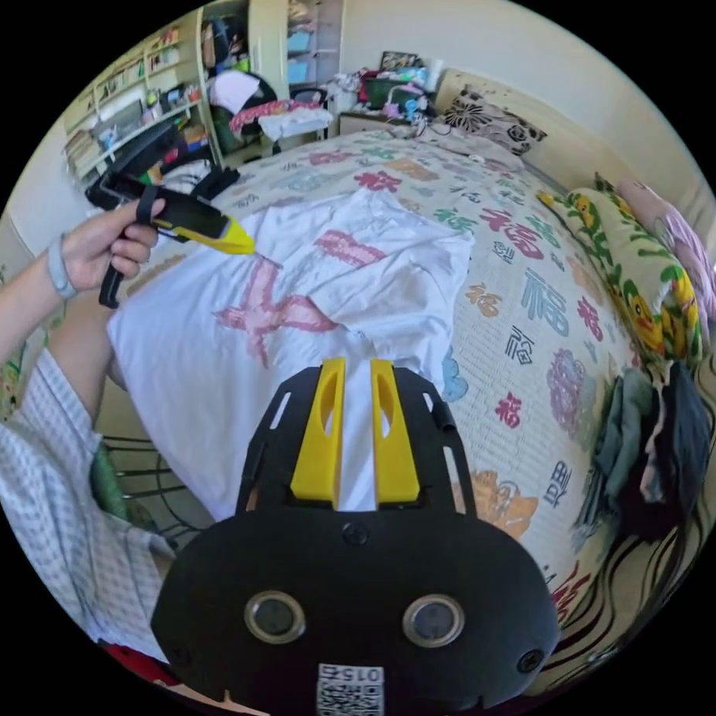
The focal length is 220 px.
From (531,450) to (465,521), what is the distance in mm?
339

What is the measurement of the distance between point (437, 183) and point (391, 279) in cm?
53.2

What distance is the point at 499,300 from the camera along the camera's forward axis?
0.364 m

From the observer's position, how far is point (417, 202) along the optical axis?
0.486 metres

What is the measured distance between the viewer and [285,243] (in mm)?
386

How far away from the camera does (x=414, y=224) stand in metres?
0.433

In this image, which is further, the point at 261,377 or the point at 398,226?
the point at 398,226

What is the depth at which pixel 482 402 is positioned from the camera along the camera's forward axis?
285 millimetres

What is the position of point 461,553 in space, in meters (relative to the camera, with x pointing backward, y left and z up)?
(-0.036, -0.025, -0.047)

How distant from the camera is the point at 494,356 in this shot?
31.5cm

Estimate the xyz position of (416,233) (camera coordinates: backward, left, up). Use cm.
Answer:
(-41.8, -12.4, 26.6)

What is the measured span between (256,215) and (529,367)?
65.1 cm

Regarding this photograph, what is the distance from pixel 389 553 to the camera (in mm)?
38

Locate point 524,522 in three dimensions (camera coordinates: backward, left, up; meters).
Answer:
(-0.215, -0.258, -0.251)

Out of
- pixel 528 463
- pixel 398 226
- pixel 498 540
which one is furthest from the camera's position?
pixel 398 226

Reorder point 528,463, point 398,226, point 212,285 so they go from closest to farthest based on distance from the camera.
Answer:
point 528,463 < point 212,285 < point 398,226

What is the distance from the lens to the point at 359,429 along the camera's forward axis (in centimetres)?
25.8

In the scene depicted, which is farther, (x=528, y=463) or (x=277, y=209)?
(x=277, y=209)

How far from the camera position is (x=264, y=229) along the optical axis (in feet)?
1.323

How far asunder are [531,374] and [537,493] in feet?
0.655

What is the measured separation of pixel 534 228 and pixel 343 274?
28.23 inches

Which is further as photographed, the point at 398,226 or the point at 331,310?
the point at 398,226

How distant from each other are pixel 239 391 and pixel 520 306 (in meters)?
0.521
